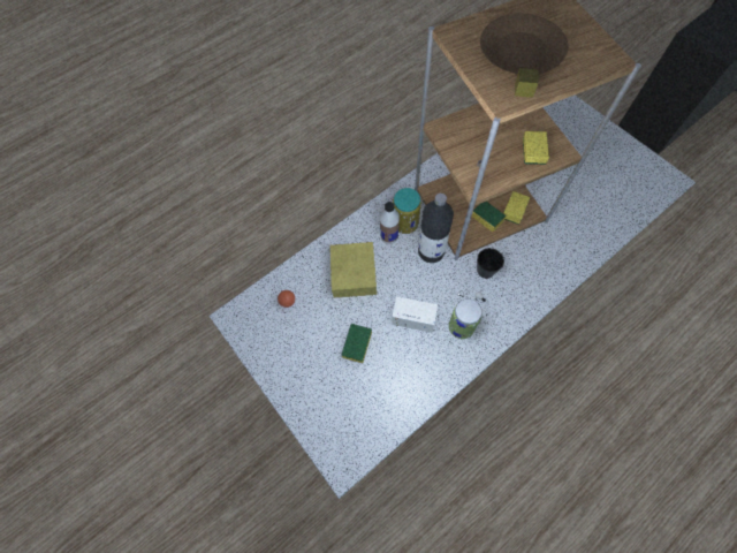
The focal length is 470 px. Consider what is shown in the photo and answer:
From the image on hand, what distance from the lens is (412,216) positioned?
1.469m

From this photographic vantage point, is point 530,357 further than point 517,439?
Yes

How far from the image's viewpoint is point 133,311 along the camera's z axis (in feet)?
8.250

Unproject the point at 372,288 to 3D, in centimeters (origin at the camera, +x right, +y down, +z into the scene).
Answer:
(1.2, 3.7, 143.7)

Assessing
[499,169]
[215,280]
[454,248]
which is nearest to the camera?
[499,169]

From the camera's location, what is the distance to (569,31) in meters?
1.044

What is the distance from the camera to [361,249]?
4.861 feet

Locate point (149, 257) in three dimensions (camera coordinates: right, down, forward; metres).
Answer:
(-1.235, -0.107, 2.646)

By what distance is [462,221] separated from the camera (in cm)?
156.4

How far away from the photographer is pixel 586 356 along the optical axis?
7.612 ft

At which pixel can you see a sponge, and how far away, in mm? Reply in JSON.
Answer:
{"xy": [516, 207], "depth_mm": 1531}

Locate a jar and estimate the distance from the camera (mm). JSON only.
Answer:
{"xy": [408, 210], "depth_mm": 1438}

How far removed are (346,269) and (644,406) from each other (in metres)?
1.688

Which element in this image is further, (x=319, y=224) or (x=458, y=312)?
(x=319, y=224)

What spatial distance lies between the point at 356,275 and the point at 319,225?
1300mm

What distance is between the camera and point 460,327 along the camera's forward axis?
1.329m

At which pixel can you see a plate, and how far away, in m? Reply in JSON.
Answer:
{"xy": [524, 43], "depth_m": 1.029}

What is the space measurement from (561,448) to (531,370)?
371mm

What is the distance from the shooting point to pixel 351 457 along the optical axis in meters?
1.293

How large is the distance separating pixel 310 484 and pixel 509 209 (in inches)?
58.88
